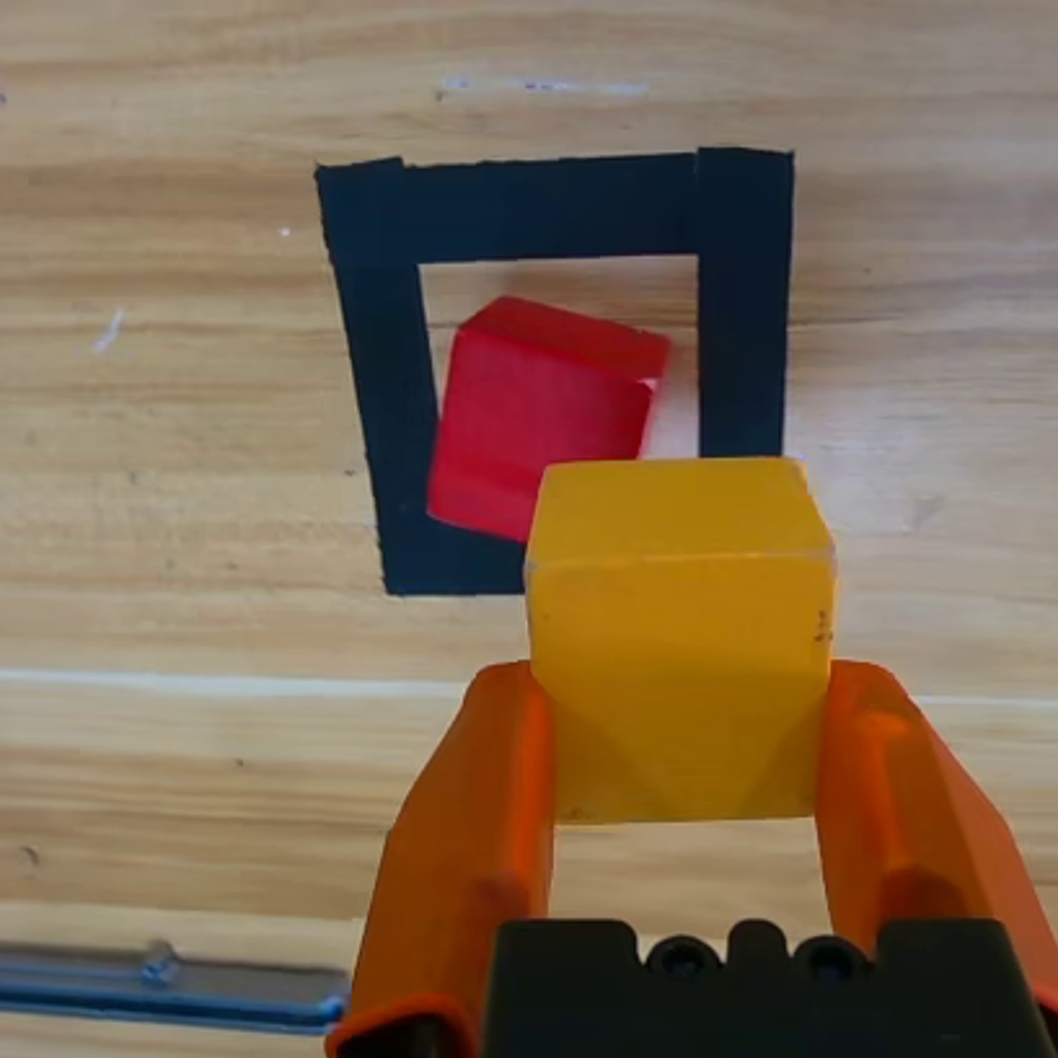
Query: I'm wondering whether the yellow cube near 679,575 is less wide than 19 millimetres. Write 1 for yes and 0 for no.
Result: 0
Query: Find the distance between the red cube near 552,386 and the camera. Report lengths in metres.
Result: 0.193 metres
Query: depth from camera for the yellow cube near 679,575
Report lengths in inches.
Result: 5.0 inches
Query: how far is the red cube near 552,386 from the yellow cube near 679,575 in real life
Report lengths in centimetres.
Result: 8.1 centimetres
